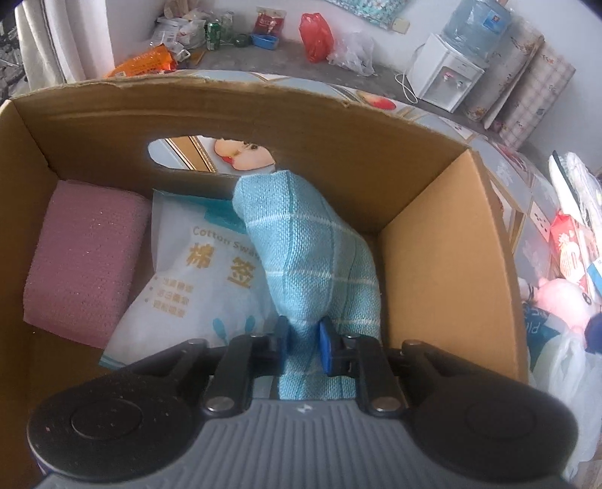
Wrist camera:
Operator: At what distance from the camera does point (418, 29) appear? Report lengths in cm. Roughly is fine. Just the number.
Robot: 107
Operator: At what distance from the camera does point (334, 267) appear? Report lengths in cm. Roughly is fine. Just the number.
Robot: 14
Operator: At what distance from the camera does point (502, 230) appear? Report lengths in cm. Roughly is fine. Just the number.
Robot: 10
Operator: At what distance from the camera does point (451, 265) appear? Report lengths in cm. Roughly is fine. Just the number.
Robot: 13
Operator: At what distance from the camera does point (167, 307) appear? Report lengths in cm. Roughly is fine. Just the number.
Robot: 14
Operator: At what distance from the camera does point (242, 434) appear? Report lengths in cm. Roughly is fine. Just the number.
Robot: 5
